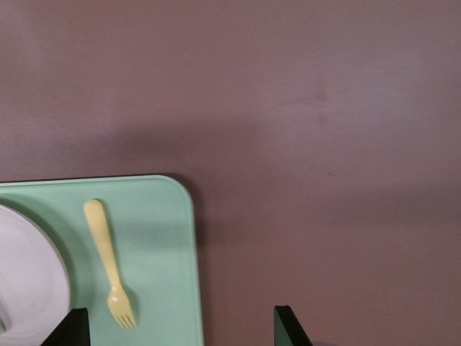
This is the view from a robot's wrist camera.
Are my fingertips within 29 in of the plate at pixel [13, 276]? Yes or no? Yes.
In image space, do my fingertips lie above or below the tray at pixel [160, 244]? Below.
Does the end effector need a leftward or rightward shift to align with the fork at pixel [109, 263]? Left.
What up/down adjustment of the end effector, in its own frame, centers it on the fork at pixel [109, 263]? Down 3.6 cm.
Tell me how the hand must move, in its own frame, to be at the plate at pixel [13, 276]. Left 21.4 cm, then down 6.0 cm, then forward 20.6 cm.
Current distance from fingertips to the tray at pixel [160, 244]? 18.0 cm.
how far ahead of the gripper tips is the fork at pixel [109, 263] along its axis 18.6 cm.
